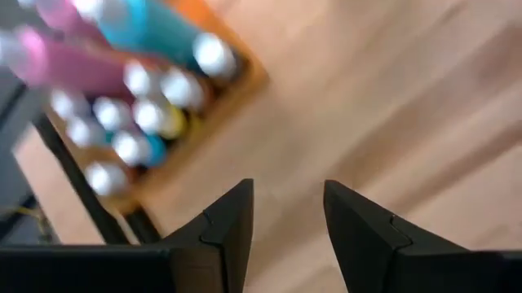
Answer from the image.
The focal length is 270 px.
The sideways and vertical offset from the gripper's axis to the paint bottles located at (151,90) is 11.7 centimetres left and 2.2 centimetres up.
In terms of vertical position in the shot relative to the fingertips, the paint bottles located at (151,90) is further up.
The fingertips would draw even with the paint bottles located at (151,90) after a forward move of 15.7 centimetres.
